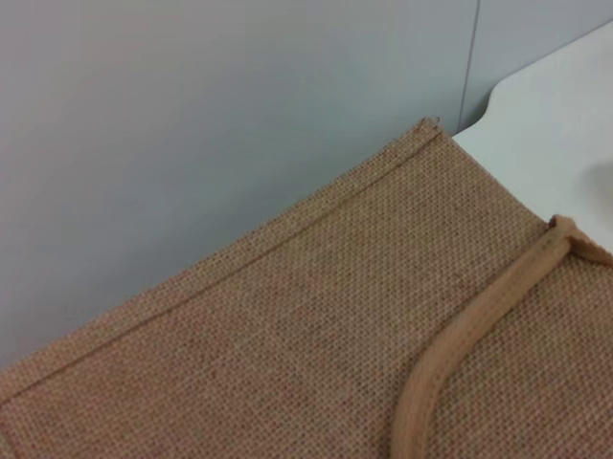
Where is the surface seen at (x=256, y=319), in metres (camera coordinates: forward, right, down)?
(0.258, -0.019, 0.039)

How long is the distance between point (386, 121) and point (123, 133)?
0.170m

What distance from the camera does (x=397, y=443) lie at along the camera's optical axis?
219 mm

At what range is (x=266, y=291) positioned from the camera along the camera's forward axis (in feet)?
0.874

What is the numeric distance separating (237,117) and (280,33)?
45 millimetres

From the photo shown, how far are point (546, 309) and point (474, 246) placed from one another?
42 mm

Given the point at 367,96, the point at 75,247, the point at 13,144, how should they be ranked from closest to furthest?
the point at 13,144, the point at 75,247, the point at 367,96

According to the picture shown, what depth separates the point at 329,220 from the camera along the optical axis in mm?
285

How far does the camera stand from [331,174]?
35.5cm

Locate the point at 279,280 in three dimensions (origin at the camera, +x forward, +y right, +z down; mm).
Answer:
(269, -10, 22)

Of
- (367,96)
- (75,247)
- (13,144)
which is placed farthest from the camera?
(367,96)

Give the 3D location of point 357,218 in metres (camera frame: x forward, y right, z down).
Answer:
(0.285, 0.028, -0.007)

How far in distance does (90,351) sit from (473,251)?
0.178 meters

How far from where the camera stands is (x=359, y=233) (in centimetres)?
28.1

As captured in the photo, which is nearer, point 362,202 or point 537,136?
point 362,202

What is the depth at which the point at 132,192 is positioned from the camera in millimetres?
275

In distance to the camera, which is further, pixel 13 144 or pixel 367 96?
pixel 367 96

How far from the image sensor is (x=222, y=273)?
0.886 ft

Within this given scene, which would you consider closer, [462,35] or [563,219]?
[563,219]

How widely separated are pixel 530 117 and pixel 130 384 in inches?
11.51

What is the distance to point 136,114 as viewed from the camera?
256 mm

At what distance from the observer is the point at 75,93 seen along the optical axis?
0.235m

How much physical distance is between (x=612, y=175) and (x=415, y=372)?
7.31 inches
